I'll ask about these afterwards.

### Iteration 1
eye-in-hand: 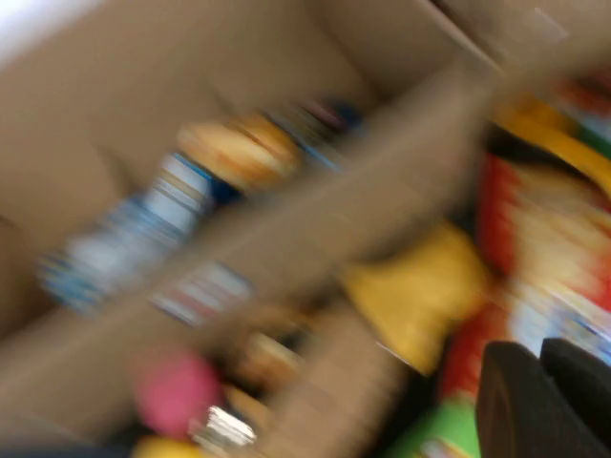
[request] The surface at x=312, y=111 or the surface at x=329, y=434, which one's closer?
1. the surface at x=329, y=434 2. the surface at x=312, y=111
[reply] 1.

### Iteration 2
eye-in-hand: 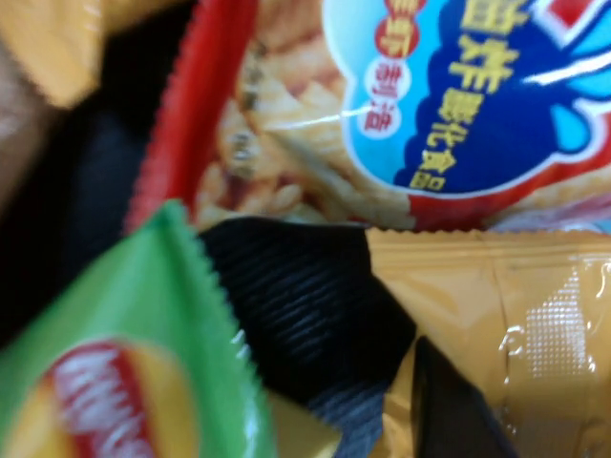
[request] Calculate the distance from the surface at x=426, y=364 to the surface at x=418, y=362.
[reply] 0.4 centimetres

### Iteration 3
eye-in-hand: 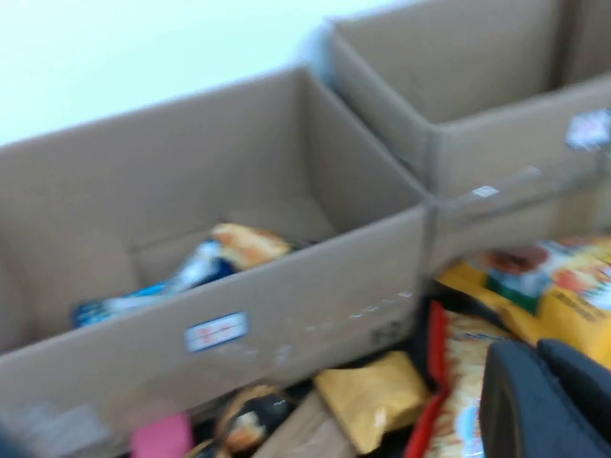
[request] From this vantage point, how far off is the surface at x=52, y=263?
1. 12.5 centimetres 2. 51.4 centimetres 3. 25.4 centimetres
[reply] 2.
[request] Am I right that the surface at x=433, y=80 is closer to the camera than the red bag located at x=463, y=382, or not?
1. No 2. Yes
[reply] 1.
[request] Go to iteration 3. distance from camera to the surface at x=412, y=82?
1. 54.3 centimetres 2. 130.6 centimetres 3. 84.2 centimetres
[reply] 1.
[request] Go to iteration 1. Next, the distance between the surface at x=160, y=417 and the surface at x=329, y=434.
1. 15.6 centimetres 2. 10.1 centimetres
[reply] 2.
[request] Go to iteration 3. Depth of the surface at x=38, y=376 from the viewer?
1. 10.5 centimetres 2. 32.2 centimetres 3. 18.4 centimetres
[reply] 2.
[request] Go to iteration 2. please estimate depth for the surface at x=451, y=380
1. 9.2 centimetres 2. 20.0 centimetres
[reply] 1.
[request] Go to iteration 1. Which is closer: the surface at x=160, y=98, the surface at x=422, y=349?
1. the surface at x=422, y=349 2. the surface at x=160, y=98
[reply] 1.
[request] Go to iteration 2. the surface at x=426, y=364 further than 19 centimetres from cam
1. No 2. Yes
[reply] 1.
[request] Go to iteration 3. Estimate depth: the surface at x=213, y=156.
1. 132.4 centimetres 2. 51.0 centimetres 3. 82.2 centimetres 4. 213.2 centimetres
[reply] 2.
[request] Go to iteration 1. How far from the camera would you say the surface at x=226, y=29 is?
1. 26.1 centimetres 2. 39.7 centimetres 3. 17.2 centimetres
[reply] 2.
